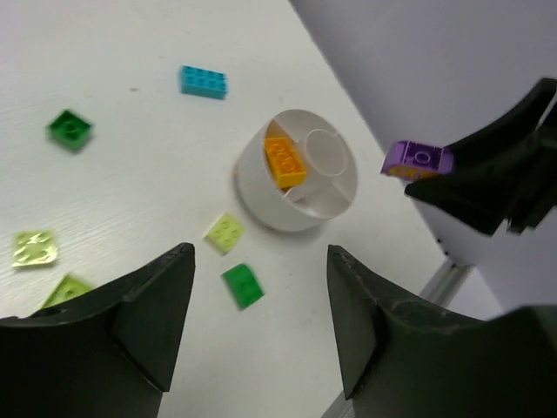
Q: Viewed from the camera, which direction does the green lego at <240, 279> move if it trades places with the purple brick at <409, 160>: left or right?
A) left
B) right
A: B
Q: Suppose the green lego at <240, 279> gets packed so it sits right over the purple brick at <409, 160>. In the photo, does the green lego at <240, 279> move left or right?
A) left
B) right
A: B
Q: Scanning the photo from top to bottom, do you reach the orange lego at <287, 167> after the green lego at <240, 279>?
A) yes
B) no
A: B
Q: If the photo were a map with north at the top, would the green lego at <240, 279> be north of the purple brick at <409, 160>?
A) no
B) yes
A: A
